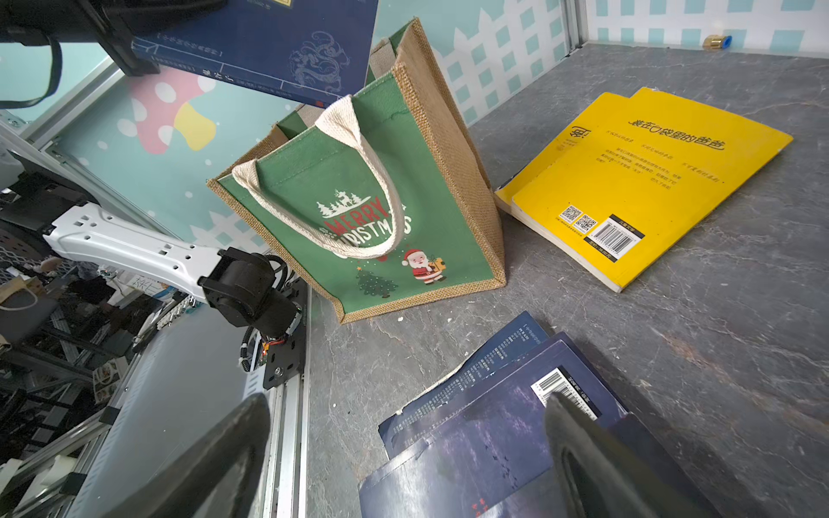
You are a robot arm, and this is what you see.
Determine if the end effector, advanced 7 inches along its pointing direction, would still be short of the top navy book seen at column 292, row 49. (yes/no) yes
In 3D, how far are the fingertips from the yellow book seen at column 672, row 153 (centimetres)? 37.0 centimetres
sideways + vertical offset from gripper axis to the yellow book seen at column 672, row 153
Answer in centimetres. right: 27.1 centimetres, up: 3.8 centimetres
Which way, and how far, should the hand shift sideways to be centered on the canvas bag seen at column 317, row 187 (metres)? left: 0.092 metres
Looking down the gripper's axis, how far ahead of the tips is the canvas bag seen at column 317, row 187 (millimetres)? 222 millimetres
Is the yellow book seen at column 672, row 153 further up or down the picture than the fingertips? up
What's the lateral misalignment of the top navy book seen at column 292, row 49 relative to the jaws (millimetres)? left: 106 millimetres
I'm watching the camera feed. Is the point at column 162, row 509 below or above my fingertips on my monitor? below
